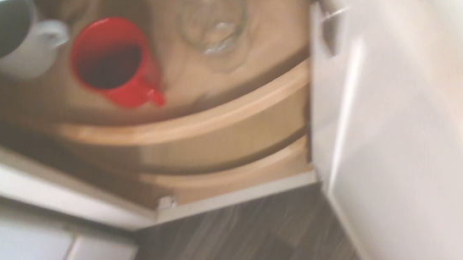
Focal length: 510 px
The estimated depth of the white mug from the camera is 59 cm.
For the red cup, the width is 8 cm.
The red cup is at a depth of 66 cm.
